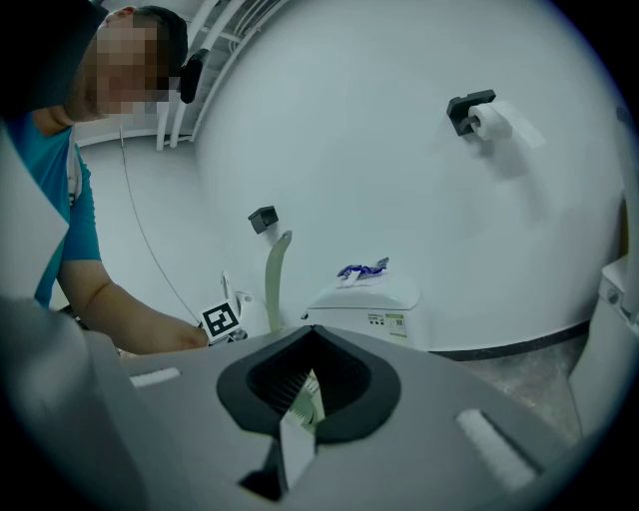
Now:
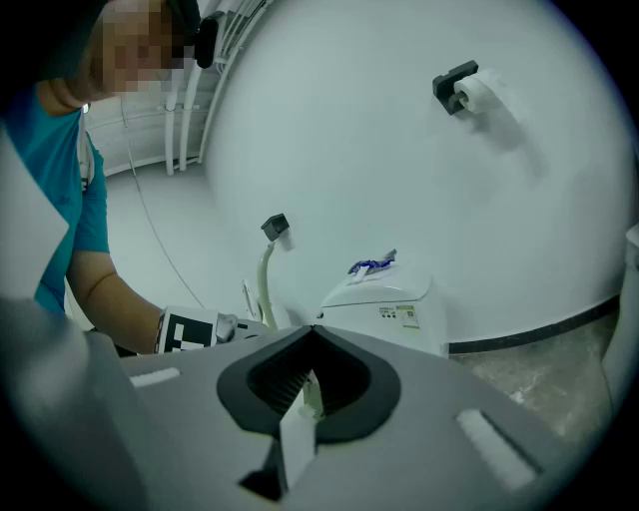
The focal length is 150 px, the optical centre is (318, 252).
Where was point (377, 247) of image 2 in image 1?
[369, 253]
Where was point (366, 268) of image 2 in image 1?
[358, 273]
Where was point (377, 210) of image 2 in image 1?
[372, 216]
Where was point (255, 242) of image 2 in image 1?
[240, 232]
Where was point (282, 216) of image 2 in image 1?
[272, 208]
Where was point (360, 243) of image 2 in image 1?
[351, 246]
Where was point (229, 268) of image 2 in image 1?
[209, 258]
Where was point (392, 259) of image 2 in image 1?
[384, 267]
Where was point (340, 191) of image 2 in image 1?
[337, 192]
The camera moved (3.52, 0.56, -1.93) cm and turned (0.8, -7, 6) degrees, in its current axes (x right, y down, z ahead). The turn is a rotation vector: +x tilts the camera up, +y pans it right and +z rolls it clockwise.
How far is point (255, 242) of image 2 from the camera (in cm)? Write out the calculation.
Match in image 1: (240, 232)
Lens distortion: small
With the camera's turn undone = (240, 232) rotated by (-0.8, 7, -6) degrees = (261, 242)
Disparity in x = 261 - 255 = 6 px, too small to triangulate
Depth ≈ 134.1 cm
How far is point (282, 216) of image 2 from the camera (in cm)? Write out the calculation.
Match in image 1: (272, 208)
Lens distortion: small
With the camera's turn undone = (272, 208) rotated by (-0.8, 7, -6) degrees = (287, 216)
Disparity in x = 287 - 282 = 5 px, too small to triangulate
Depth ≈ 95.8 cm
